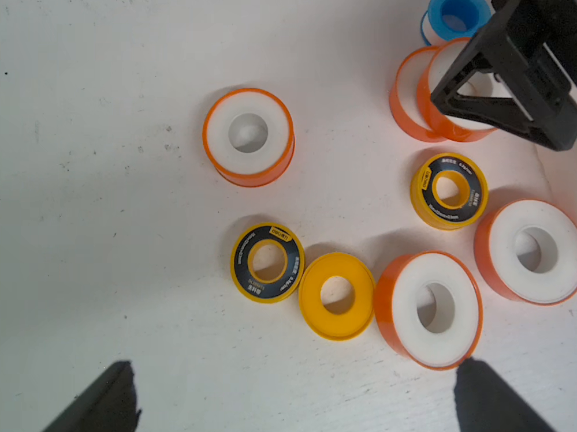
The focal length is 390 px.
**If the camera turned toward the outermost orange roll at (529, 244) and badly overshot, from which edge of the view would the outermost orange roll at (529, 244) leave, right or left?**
left

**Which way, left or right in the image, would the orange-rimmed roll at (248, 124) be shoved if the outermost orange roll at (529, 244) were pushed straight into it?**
left

